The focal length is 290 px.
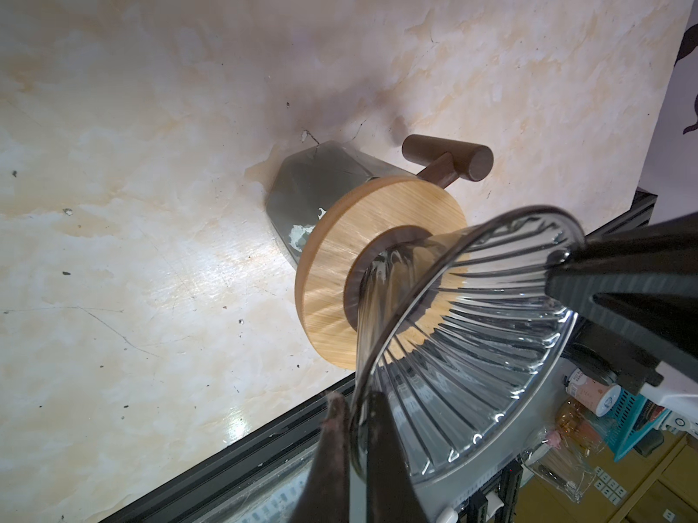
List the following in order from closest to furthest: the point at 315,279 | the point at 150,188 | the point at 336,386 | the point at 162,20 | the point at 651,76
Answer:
the point at 315,279 → the point at 162,20 → the point at 150,188 → the point at 336,386 → the point at 651,76

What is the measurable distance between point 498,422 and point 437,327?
0.049m

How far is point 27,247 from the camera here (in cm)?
16.4

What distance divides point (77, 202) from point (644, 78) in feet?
1.947

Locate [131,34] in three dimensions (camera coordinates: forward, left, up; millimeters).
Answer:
(147, 112, 109)

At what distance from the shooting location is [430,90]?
0.234 meters

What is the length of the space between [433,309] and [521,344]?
0.143 feet

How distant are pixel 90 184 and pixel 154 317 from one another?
8.9cm

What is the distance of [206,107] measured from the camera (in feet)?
0.568

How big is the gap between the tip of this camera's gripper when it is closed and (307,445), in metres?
0.281

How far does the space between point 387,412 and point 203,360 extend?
201 mm

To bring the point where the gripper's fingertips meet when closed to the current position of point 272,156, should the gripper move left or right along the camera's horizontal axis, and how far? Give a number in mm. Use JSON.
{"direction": "left", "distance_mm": 53}

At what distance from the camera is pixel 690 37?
399mm

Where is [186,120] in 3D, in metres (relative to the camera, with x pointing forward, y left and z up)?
(0.172, 0.096, 0.079)

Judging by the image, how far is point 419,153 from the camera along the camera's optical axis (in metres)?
0.209

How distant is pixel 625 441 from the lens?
0.655 meters

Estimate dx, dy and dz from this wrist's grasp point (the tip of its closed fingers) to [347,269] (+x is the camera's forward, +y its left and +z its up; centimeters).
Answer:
(3.7, 0.1, 4.4)

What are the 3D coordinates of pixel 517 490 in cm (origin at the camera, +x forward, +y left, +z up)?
(70.8, -39.9, -50.6)

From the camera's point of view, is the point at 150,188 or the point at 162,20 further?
the point at 150,188

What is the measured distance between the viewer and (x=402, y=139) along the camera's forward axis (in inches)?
9.43

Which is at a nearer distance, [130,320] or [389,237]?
[389,237]

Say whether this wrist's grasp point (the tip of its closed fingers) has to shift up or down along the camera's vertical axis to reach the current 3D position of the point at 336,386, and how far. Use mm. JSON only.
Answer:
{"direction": "down", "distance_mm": 79}

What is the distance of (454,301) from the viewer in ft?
0.482

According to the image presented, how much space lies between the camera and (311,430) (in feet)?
1.078

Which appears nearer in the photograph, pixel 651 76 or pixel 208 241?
pixel 208 241

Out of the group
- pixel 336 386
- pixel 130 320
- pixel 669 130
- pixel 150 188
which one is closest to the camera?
pixel 150 188

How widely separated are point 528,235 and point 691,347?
0.213 feet
